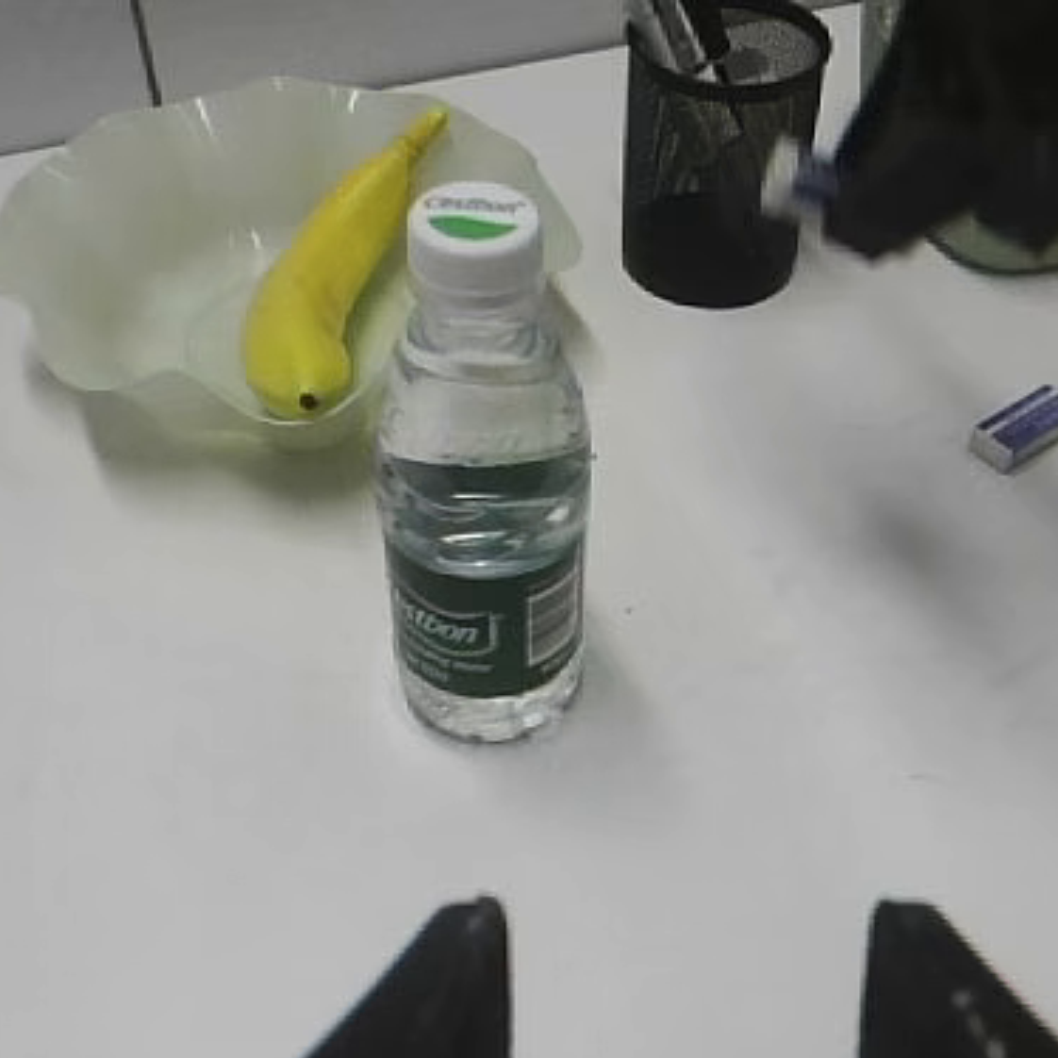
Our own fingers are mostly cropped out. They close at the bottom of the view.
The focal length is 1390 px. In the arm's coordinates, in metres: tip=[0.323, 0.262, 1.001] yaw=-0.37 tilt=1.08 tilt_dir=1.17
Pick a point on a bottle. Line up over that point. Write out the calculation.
Bottle: pixel (479, 425)
Going straight down, the gripper lands: below the picture
Offset right in the picture ≈ -0.040 m
Offset up in the picture ≈ 0.210 m
Picture right, in the arm's axes = (cos(yaw), sin(yaw)) = (cos(-0.37), sin(-0.37)) = (0.932, -0.362)
Picture up, in the arm's axes = (-sin(yaw), cos(yaw)) = (0.362, 0.932)
Move = offset right × picture right + offset up × picture up = -0.040 × (0.932, -0.362) + 0.210 × (0.362, 0.932) = (0.039, 0.210) m
Target = tip + move = (0.323, 0.262) + (0.039, 0.210) = (0.362, 0.472) m
Length of the move = √(0.039² + 0.210²) = 0.214 m
Lined up already (within 0.02 m)? 0.214 ≥ 0.02, so no
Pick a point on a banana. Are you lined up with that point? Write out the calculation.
Banana: pixel (292, 340)
Going straight down, the gripper lands: below the picture
Offset right in the picture ≈ -0.114 m
Offset up in the picture ≈ 0.325 m
Picture right, in the arm's axes = (cos(yaw), sin(yaw)) = (cos(-0.37), sin(-0.37)) = (0.932, -0.362)
Picture up, in the arm's axes = (-sin(yaw), cos(yaw)) = (0.362, 0.932)
Move = offset right × picture right + offset up × picture up = -0.114 × (0.932, -0.362) + 0.325 × (0.362, 0.932) = (0.011, 0.344) m
Target = tip + move = (0.323, 0.262) + (0.011, 0.344) = (0.334, 0.606) m
Length of the move = √(0.011² + 0.344²) = 0.344 m
Lined up (within 0.02 m)? 0.344 ≥ 0.02, so no
